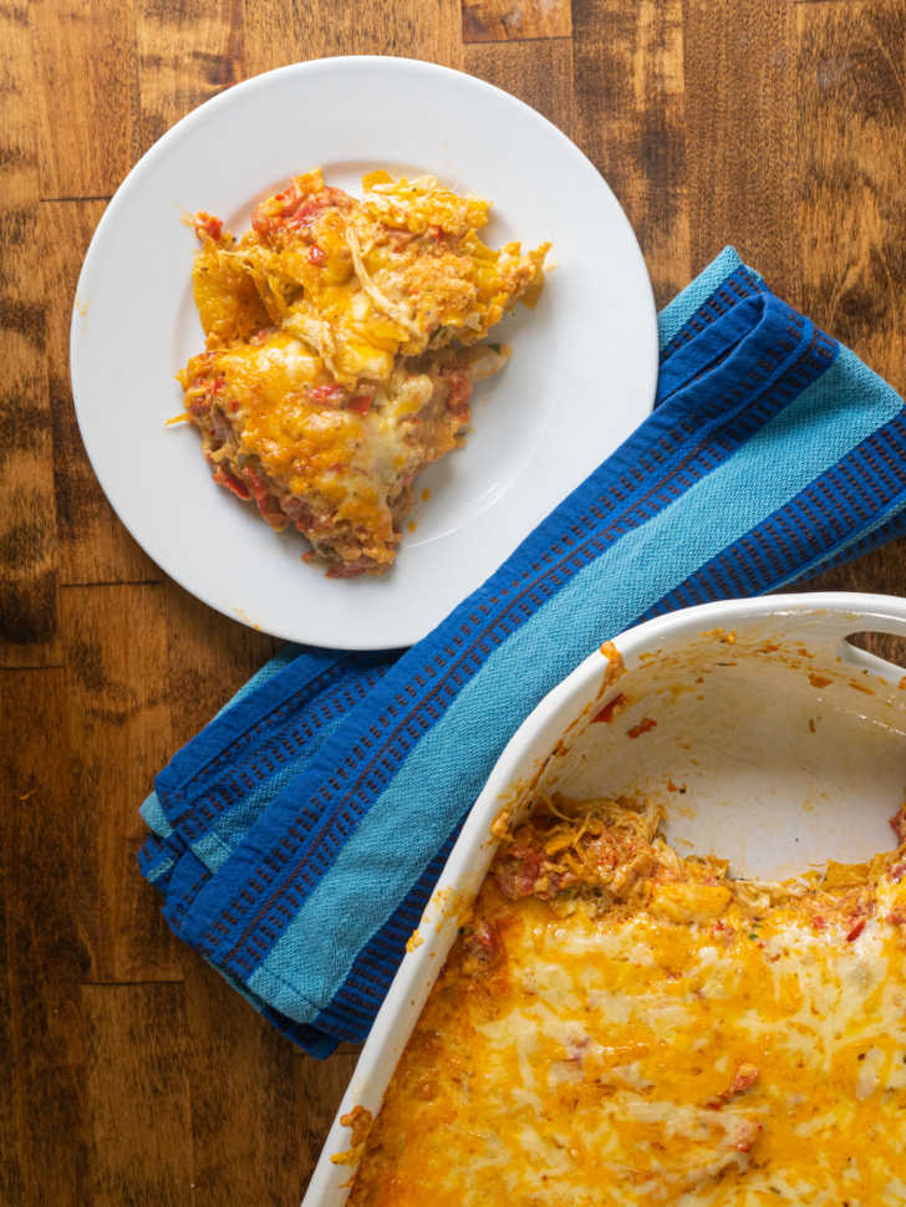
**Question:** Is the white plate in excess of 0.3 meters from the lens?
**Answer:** Yes.

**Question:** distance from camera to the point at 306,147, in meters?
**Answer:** Approx. 0.562 meters.

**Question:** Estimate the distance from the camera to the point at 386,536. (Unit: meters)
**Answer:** Approx. 0.563 meters.

